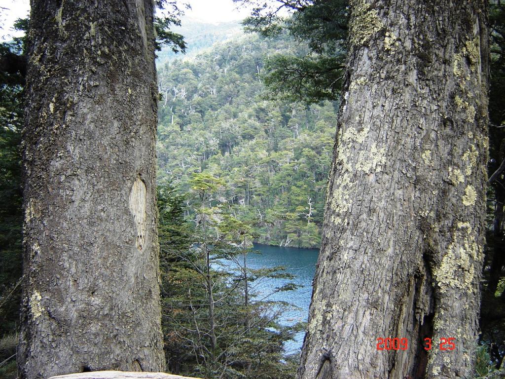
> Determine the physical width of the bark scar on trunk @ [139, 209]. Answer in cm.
8.6 cm
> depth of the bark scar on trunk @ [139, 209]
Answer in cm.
256.3 cm
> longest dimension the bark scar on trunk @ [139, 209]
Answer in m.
0.420 m
